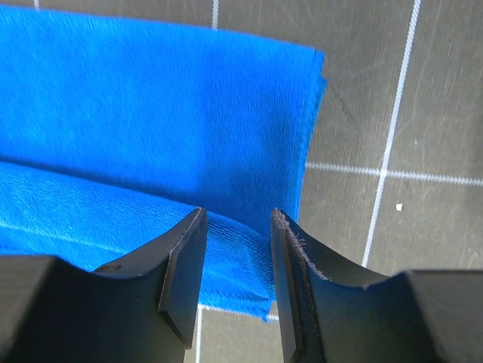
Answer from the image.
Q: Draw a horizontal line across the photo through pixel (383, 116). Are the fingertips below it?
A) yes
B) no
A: A) yes
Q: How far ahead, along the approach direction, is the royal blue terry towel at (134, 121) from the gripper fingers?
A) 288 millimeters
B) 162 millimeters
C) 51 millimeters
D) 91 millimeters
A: C) 51 millimeters
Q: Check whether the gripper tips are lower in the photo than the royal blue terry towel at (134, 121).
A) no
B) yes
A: B) yes
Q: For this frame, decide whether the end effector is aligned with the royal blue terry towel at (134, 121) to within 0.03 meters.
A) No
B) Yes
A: A) No
